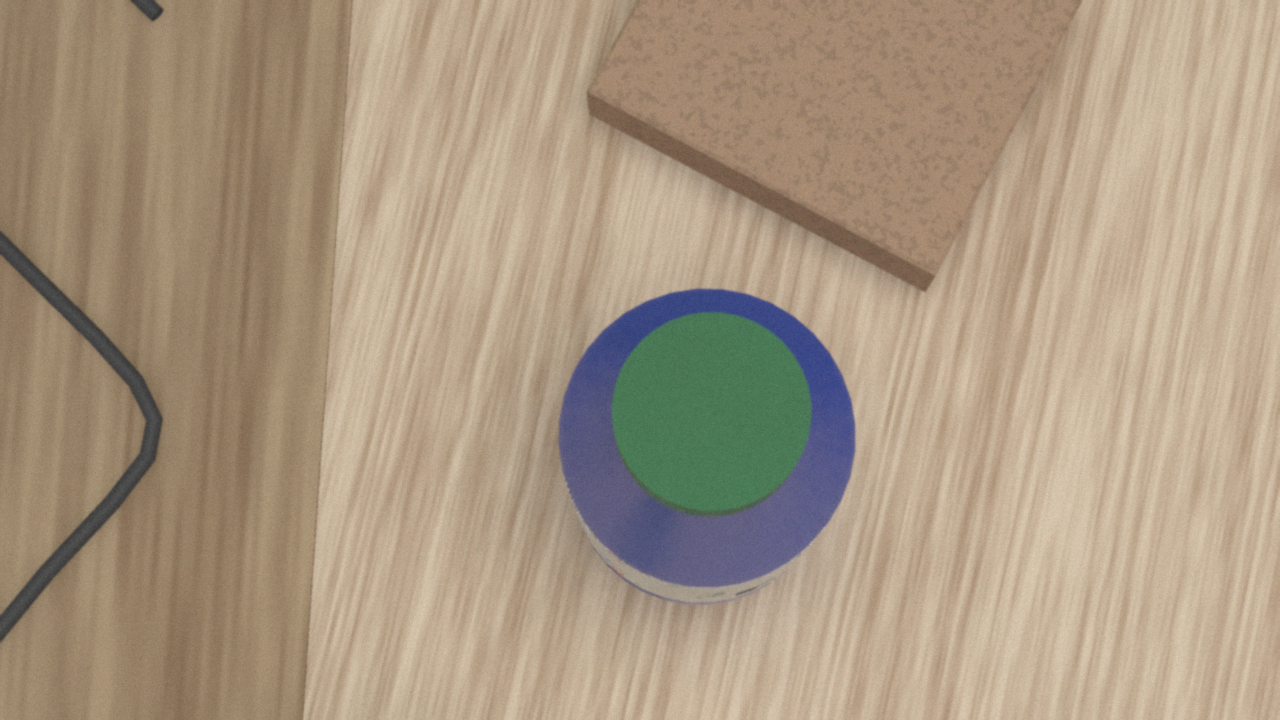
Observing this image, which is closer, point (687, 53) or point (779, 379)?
point (779, 379)

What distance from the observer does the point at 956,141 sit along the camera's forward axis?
530 millimetres

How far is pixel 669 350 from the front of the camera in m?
0.426

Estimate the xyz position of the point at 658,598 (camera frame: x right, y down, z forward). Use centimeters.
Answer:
(0.4, 4.6, 54.2)

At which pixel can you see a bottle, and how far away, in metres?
(705,444), 0.424 metres

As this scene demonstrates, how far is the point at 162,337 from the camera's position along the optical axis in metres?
0.547

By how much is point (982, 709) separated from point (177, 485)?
6.28 inches

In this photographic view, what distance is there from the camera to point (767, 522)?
17.56 inches

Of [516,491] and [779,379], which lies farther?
[516,491]

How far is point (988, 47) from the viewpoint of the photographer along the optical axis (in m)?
0.532

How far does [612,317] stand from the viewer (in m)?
0.548

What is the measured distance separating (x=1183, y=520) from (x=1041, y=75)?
9.0 cm

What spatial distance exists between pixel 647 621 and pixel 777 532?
96 mm

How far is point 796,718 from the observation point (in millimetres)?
539

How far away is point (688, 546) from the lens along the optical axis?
0.448 m

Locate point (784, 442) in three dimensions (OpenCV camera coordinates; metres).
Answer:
(0.022, 0.012, 0.424)

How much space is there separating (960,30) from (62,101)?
0.174 m
